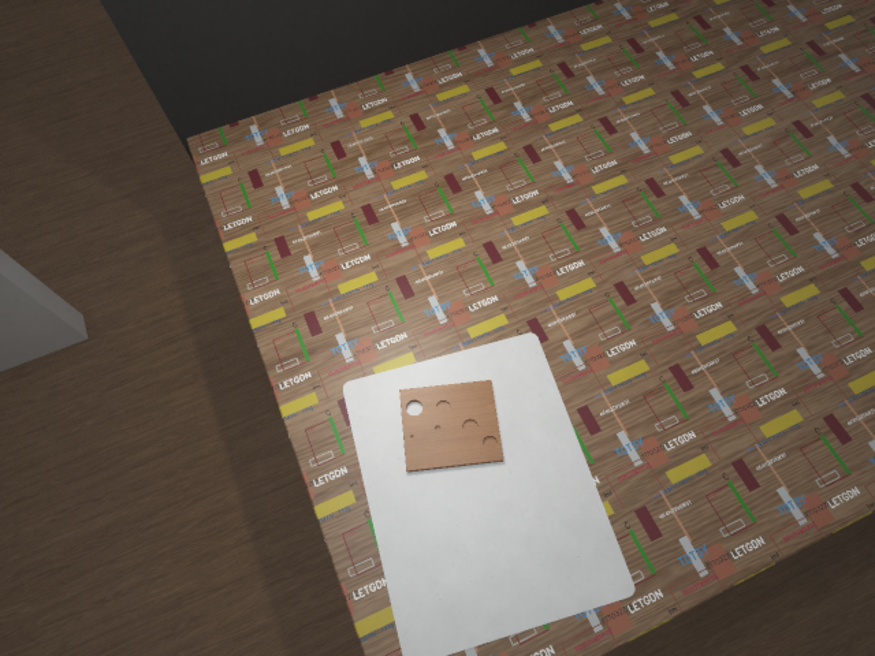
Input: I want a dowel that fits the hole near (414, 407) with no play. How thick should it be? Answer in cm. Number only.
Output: 2.4
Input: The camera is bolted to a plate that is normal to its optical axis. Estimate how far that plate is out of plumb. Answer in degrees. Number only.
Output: 65
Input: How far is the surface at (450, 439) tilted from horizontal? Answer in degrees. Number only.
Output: 0
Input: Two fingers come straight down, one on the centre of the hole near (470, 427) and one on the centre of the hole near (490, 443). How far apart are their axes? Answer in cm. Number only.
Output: 3.6
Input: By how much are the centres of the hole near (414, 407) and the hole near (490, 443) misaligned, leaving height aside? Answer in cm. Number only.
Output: 11.9
